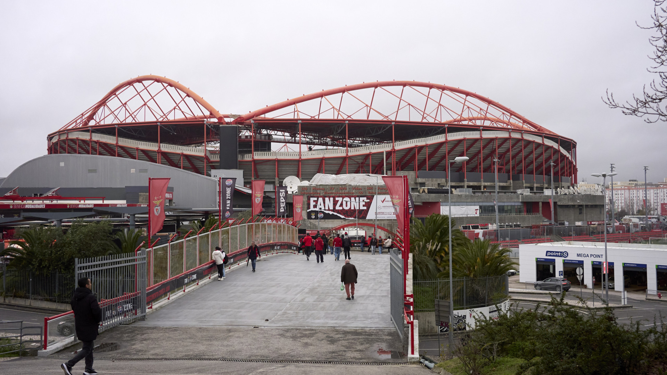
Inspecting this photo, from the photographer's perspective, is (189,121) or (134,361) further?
(189,121)

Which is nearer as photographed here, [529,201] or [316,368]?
[316,368]

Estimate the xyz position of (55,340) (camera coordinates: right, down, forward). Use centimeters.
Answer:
(-564, 312, 963)

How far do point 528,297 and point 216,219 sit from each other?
22.0m

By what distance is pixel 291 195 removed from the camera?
199 feet

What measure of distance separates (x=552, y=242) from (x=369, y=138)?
42.7 meters

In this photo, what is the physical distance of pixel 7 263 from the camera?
20703 mm

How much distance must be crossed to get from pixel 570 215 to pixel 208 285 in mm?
72387

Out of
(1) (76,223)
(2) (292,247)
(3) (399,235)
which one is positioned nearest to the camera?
(3) (399,235)

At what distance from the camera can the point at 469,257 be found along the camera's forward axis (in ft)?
61.5

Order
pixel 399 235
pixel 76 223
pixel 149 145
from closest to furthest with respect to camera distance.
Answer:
1. pixel 399 235
2. pixel 76 223
3. pixel 149 145

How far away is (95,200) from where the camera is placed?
43.0 meters

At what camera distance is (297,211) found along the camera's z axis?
133 feet

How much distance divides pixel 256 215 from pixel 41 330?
69.5 feet

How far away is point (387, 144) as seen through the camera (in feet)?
225

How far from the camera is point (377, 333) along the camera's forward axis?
11.0 meters

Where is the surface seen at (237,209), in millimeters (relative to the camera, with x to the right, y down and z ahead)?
(-9630, 2220, 47719)

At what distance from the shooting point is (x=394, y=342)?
1033 centimetres

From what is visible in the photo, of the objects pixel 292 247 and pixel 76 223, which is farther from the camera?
pixel 292 247

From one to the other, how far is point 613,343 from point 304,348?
5.80 m

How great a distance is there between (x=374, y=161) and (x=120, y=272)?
60.6m

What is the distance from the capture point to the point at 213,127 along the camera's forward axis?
243ft

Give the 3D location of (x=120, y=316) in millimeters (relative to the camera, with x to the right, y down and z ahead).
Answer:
(-5173, 3146, 11531)
